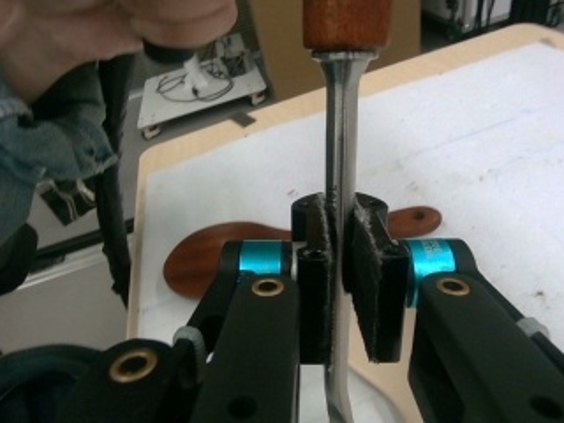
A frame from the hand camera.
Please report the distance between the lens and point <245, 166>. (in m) Approximately 0.413 metres.
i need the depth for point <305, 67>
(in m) 1.788 metres.
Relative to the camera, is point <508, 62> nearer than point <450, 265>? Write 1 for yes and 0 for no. 0
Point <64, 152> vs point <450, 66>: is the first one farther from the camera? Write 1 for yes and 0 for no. 0
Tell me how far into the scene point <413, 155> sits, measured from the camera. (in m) Its depth is about 0.357 metres.
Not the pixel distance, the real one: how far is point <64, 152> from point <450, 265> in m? I'd say 0.218 metres.
